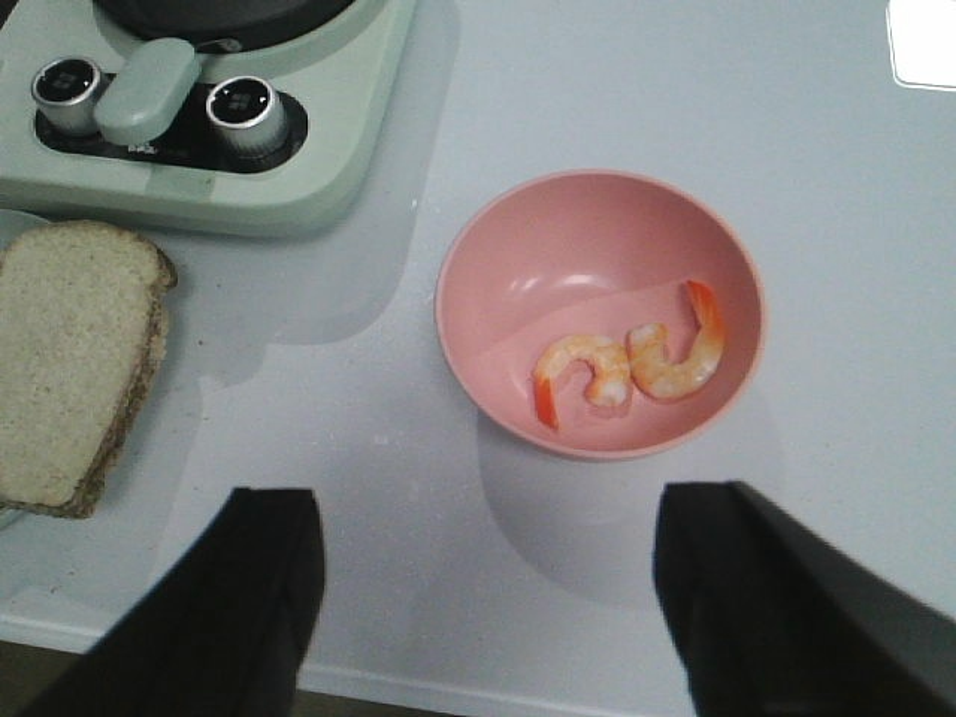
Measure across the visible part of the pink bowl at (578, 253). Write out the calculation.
Actual size ≈ 13.4 cm
Opposite edges: (436, 315), (764, 315)
Size in the image = 764 - 436 = 328 px
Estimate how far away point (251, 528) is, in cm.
9.8
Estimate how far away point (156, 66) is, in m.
0.324
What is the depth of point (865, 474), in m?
0.329
